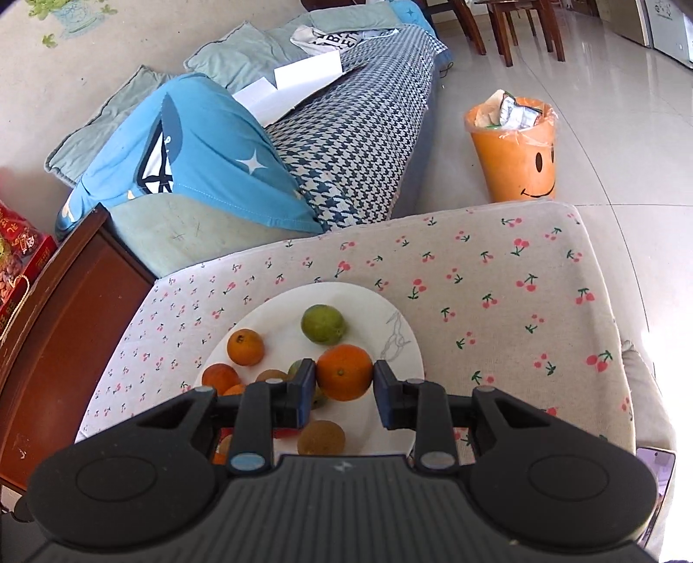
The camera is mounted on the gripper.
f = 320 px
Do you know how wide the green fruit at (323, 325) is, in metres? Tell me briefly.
The width of the green fruit at (323, 325) is 0.033 metres.
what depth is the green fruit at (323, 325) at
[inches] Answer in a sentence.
The camera sees the green fruit at (323, 325) at a depth of 8.7 inches.
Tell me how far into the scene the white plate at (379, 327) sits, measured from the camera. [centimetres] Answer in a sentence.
The white plate at (379, 327) appears at a camera distance of 21.7 centimetres.
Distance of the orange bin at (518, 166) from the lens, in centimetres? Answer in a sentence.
The orange bin at (518, 166) is at a depth of 52.3 centimetres.
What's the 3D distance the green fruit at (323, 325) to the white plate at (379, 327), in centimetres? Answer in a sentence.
Measured in 3D, the distance from the green fruit at (323, 325) to the white plate at (379, 327) is 3.8 centimetres.
